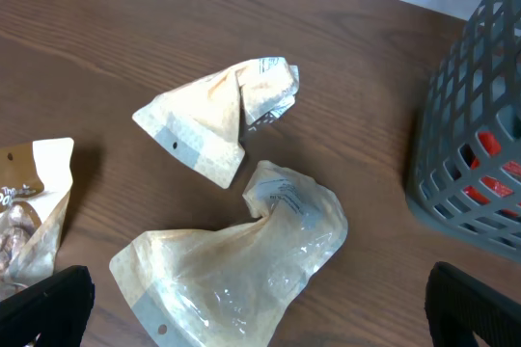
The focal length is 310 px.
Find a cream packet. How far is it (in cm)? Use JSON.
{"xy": [211, 284], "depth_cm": 26.0}
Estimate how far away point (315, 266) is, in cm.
29.8
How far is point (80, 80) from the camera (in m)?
0.39
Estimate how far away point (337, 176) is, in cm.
36.2
